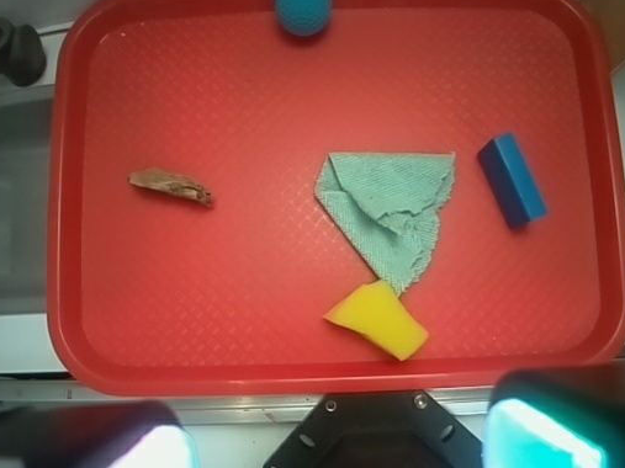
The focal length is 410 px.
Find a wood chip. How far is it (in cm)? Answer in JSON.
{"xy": [171, 186], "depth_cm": 26.5}
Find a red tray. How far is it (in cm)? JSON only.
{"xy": [339, 377], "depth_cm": 27.1}
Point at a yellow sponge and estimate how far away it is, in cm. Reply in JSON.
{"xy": [377, 319], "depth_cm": 26.0}
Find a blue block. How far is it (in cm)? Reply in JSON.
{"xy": [510, 181], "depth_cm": 26.6}
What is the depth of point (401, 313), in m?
0.26
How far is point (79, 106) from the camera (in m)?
0.28
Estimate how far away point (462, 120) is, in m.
0.29
